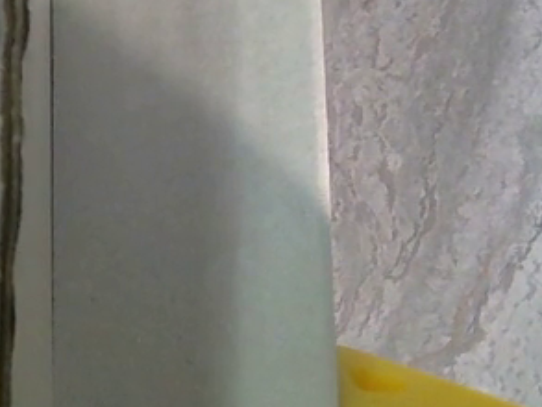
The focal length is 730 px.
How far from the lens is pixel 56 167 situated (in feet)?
0.209

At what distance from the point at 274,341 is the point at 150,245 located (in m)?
0.014

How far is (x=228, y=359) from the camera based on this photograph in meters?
0.068

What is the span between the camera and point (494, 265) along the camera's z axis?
8.31 inches

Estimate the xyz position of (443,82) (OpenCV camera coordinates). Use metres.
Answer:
(0.048, -0.034, 0.209)

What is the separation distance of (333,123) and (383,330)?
0.058 meters

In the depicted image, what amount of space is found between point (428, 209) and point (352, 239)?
0.023m

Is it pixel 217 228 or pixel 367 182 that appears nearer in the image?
pixel 217 228

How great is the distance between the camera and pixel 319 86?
0.232 ft

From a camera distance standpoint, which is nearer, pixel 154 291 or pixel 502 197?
pixel 154 291

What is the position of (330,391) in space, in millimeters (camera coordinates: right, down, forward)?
(5, 17, 70)

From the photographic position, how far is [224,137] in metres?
0.068

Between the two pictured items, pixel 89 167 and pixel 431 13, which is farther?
pixel 431 13

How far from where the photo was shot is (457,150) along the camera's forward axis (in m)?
0.210

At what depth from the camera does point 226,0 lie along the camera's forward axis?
2.68 inches

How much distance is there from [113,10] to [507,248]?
0.553 ft

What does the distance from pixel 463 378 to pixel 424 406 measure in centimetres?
14.1

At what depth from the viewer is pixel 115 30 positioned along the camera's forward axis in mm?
66

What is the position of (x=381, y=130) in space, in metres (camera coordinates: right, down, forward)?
(0.031, -0.021, 0.207)

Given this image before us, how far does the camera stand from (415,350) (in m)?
0.209
